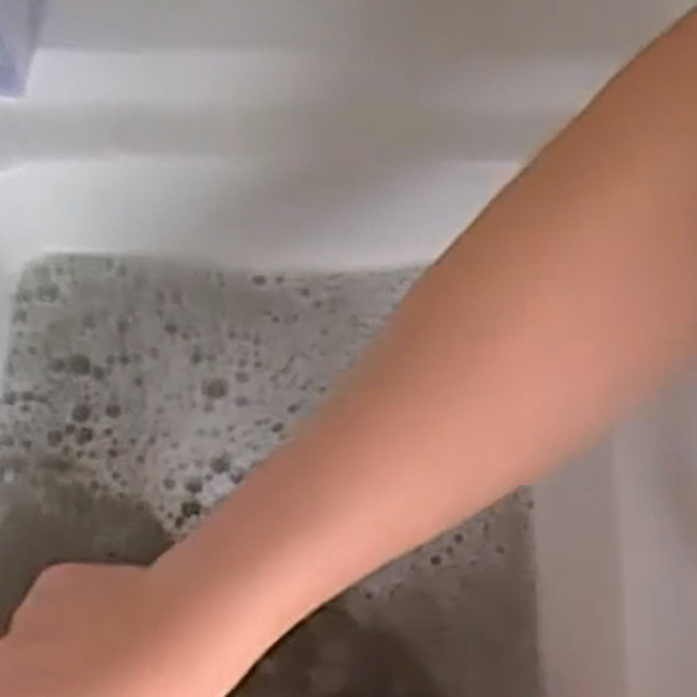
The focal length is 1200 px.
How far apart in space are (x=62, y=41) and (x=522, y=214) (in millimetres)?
250

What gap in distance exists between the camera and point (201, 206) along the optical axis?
20.73 inches

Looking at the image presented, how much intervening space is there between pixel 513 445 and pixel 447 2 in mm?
239

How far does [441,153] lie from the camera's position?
512 millimetres

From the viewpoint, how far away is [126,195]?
52.0 cm

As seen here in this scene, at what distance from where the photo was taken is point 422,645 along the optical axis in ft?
1.636

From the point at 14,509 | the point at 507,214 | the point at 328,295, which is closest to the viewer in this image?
the point at 507,214

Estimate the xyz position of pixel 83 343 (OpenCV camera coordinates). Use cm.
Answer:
(-11.9, -0.2, 53.7)

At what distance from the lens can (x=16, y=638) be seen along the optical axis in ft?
1.479

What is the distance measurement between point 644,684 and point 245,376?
8.69 inches

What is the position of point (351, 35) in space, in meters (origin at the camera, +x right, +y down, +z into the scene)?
(0.001, -0.133, 0.514)

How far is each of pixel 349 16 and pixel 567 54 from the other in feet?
0.312

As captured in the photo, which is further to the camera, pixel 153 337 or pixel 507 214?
pixel 153 337

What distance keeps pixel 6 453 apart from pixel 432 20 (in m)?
0.261

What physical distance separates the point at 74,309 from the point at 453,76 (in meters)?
0.198

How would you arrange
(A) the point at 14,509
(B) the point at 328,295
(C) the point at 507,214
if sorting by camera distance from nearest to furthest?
(C) the point at 507,214 < (A) the point at 14,509 < (B) the point at 328,295

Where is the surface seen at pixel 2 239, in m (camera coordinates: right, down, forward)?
(-0.152, -0.048, 0.528)

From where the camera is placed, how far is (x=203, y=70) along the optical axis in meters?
0.508

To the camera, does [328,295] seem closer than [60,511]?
No

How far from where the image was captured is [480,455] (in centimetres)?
36.8

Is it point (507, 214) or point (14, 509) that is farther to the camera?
point (14, 509)

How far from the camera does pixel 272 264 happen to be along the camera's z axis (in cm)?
56.1

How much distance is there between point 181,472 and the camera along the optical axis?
515 millimetres
